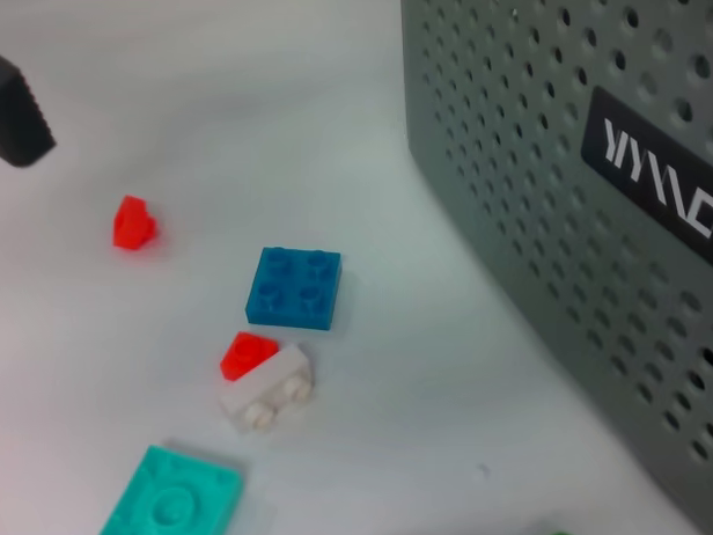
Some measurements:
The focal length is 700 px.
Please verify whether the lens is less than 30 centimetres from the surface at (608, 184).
Yes

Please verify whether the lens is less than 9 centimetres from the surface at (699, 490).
No

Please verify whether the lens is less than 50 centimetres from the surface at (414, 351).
Yes

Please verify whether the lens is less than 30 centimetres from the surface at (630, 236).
Yes

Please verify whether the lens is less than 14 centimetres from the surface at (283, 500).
No

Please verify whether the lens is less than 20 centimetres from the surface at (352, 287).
No

